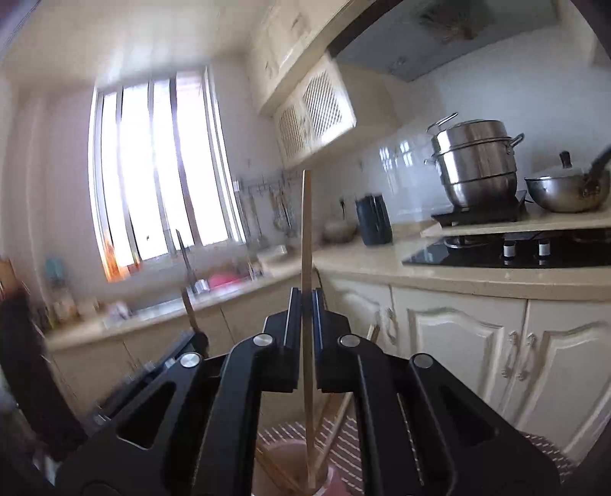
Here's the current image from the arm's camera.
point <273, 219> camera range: 155 cm
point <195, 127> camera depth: 142 cm
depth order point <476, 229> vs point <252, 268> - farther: point <252, 268>
